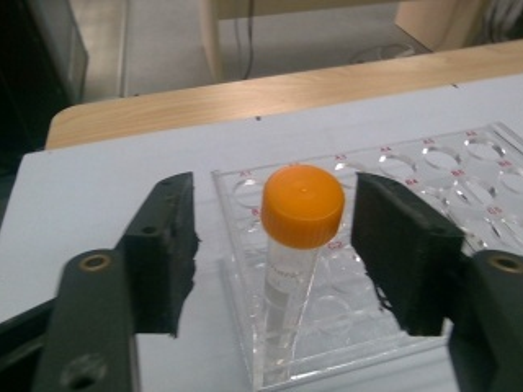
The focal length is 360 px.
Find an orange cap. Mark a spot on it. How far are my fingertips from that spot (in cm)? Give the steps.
Where the fingertips would meet: pixel (269, 202), depth ≈ 11.2 cm
Orange cap: pixel (303, 208), depth ≈ 8.6 cm
Forward = object depth − fingertip depth = 8.6 − 11.2 = -2.6 cm
Right of the fingertips ≈ 0.6 cm
Down from the fingertips ≈ 0.1 cm
Straight-line distance = √(forward² + right² + down²) = √((-2.6)² + 0.6² + 0.1²) = 2.7 cm
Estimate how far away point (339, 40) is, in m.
1.968
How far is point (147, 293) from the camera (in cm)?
7.6
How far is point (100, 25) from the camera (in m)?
2.246
